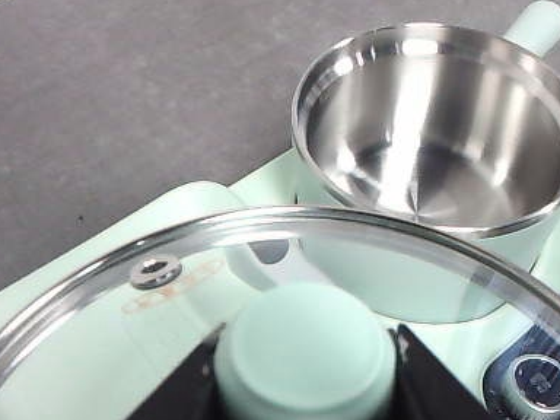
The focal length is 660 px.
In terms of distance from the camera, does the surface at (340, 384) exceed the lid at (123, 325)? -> No.
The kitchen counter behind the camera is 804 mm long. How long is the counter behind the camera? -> 804 mm
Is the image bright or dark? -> Fairly bright
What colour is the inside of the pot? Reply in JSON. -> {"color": "silver"}
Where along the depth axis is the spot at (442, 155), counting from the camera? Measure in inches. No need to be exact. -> ~17 inches.
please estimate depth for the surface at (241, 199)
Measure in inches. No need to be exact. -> ~17 inches.
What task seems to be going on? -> Moving a glass pot lid
